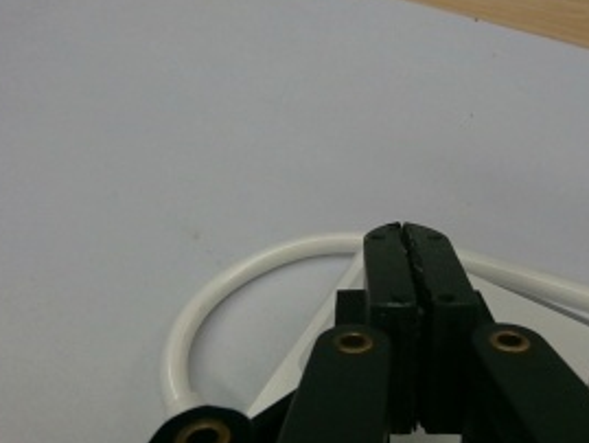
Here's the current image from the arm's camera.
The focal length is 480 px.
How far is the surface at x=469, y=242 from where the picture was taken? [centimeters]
14.9 cm
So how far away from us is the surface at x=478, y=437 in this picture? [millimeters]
66 mm
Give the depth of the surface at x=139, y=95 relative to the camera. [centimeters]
22.6 cm
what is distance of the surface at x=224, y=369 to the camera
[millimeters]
134 mm
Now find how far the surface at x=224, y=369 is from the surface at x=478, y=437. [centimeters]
8.2 cm
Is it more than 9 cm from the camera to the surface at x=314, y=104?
yep
